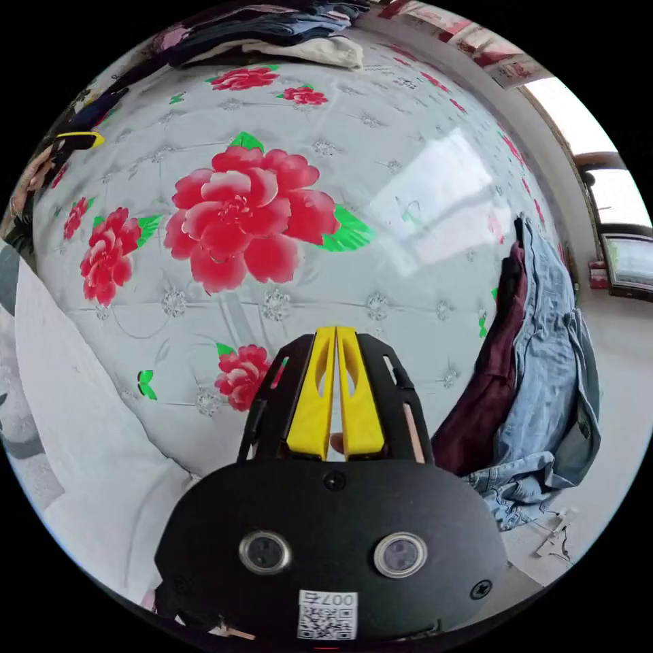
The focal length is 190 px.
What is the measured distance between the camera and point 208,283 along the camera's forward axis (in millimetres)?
204

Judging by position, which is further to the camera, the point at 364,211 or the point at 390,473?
the point at 364,211

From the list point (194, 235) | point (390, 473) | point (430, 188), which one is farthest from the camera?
point (430, 188)

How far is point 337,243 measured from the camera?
236 millimetres

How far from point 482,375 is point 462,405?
0.079 meters

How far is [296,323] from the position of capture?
23.4 centimetres

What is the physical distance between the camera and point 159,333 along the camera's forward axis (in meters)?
0.191

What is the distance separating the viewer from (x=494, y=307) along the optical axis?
345 mm

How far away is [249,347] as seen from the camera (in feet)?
0.732

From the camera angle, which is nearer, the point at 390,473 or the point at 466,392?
the point at 390,473

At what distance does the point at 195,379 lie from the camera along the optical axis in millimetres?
209

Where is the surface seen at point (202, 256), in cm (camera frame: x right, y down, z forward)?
(-15.1, -9.4, 19.7)

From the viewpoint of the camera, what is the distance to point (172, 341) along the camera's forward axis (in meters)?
0.197

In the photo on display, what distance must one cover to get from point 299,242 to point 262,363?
15.8 cm

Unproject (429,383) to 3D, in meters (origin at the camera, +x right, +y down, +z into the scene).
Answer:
(0.185, 0.089, 0.300)

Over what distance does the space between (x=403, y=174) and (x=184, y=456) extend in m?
0.585

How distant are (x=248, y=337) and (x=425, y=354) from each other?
0.885ft

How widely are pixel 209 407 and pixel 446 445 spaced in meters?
0.430

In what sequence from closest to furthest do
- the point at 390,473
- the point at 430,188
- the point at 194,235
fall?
the point at 390,473, the point at 194,235, the point at 430,188

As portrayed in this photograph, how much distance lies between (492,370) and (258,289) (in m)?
0.481

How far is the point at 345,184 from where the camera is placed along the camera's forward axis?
23.0 cm

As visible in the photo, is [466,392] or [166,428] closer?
[166,428]

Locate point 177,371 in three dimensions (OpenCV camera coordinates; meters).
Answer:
(-0.190, 0.049, 0.201)
